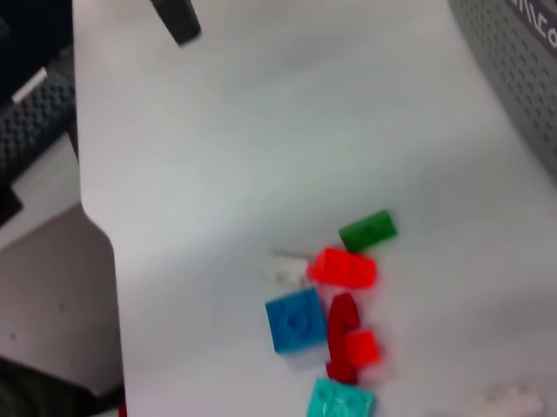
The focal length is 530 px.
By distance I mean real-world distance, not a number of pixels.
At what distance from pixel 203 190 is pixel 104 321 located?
0.641 meters

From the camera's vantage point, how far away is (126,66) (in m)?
0.492

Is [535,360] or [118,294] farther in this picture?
[118,294]

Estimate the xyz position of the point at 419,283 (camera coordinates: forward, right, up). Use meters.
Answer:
(0.302, 0.077, -0.041)

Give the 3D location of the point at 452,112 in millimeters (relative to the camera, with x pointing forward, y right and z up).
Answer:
(351, 112, 65)

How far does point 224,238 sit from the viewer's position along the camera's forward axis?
1.182 feet

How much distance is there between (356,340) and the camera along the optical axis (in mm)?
287

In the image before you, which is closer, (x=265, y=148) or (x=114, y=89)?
(x=265, y=148)

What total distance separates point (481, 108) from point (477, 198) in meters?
0.068

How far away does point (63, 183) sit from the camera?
0.750 metres

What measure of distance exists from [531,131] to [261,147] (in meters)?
0.181

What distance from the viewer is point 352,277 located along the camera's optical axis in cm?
30.5

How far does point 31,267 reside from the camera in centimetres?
75.8

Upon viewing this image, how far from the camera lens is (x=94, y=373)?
104.3 cm

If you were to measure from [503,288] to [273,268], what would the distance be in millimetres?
130

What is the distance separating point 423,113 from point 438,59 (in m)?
0.048

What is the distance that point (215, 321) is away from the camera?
332 millimetres

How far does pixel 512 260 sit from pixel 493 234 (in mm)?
18

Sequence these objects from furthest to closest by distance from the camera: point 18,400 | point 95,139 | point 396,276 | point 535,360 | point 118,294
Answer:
point 18,400 → point 95,139 → point 118,294 → point 396,276 → point 535,360

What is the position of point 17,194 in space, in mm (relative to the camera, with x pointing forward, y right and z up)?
(767, -383, 25)

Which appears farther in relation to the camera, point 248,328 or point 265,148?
point 265,148

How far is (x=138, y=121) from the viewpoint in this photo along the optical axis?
448 millimetres

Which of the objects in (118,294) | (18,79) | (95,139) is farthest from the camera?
(18,79)
